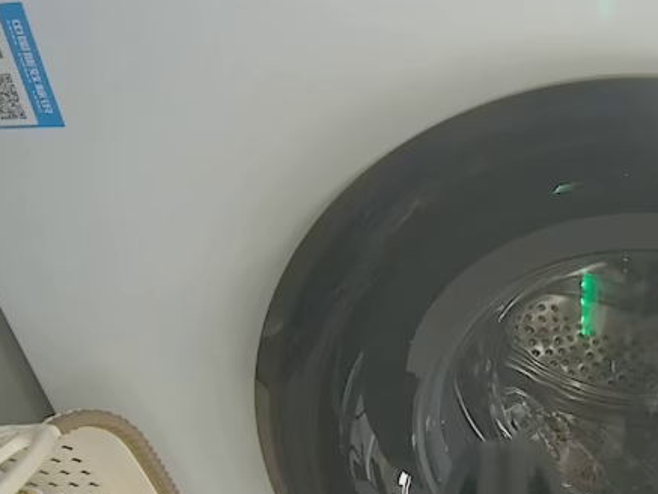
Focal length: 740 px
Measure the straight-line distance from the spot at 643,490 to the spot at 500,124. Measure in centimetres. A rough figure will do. The vector from the spot at 643,490 to the spot at 500,124 has a length of 31cm.
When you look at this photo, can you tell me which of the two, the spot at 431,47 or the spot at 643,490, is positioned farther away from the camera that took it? Ranking the spot at 431,47 and the spot at 643,490 by depth, the farther comes out as the spot at 643,490.
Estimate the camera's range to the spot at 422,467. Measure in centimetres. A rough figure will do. The depth of the spot at 422,467 is 48cm.
